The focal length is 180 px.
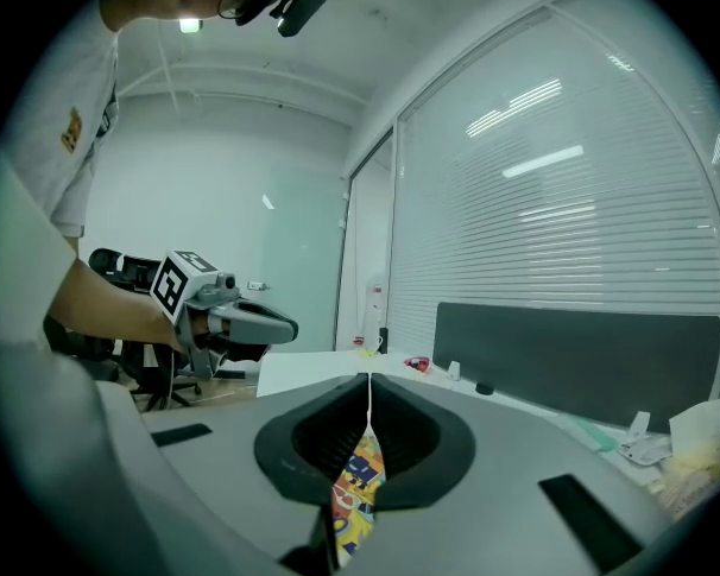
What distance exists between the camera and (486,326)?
1.486 feet

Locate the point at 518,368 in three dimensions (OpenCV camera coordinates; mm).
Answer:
(410, 214, 348)

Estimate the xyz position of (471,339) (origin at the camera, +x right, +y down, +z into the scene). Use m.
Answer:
(0.345, 0.161, 0.493)

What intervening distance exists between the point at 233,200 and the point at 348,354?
6.215ft

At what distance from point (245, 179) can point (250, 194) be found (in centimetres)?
18.8

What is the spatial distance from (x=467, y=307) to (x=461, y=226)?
0.312 metres

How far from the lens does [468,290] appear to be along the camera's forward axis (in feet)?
1.836

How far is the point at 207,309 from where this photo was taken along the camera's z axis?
0.564 feet

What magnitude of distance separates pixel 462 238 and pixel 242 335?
70.4 cm

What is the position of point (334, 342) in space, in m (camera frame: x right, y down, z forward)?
(-0.271, 0.576, 1.842)

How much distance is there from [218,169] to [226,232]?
75.8 cm

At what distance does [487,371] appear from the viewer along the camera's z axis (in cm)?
42.8

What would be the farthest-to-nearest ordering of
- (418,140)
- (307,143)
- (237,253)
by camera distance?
(307,143) > (237,253) > (418,140)

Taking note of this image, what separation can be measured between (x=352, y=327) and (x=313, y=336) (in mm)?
523

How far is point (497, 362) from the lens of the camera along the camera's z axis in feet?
1.335

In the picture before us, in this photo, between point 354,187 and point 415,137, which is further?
point 354,187

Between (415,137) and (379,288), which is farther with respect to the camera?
(379,288)

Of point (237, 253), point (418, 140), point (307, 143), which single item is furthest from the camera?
point (307, 143)

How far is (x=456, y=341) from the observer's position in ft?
1.768

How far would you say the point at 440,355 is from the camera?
595 millimetres

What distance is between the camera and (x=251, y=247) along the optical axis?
161.3 centimetres

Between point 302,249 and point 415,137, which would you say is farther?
point 302,249

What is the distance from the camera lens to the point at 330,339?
5.991 feet
